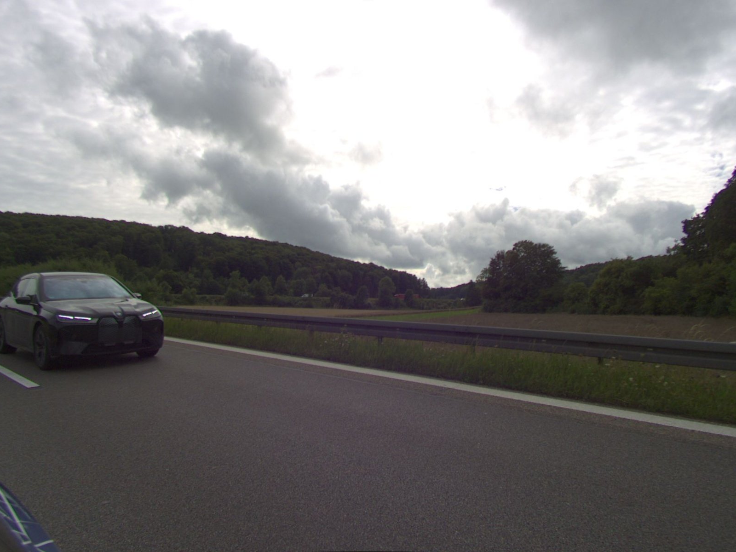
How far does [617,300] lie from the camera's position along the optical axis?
74.9 meters

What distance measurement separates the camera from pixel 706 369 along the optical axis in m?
5.61

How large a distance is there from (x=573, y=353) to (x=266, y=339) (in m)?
6.40

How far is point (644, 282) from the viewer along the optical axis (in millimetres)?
65002

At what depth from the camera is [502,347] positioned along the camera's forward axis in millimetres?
6784

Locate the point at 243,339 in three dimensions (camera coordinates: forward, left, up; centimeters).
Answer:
(1072, 292, -143)

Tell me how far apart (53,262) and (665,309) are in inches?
2537

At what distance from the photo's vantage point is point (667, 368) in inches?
226

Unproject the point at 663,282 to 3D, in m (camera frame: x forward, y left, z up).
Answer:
(60.46, -39.00, -0.84)

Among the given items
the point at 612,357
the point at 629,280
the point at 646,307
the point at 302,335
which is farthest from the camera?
the point at 629,280

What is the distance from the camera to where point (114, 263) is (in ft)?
97.6

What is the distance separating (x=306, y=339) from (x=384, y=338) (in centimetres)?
205

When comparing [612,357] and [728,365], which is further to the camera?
[612,357]

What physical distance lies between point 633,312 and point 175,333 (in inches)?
2592

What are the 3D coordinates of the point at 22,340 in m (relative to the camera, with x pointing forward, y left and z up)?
(9.39, 7.03, -1.27)

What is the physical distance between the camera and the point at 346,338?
9406 millimetres

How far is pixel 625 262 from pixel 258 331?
81.5 m

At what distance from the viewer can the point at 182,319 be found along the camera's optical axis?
1304 cm

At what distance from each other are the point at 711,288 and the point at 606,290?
22.3 meters

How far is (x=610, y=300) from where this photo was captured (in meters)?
74.4

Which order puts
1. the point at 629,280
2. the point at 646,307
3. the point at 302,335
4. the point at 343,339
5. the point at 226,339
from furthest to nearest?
1. the point at 629,280
2. the point at 646,307
3. the point at 226,339
4. the point at 302,335
5. the point at 343,339

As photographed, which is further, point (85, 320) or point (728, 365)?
point (85, 320)

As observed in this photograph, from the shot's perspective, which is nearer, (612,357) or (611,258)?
(612,357)
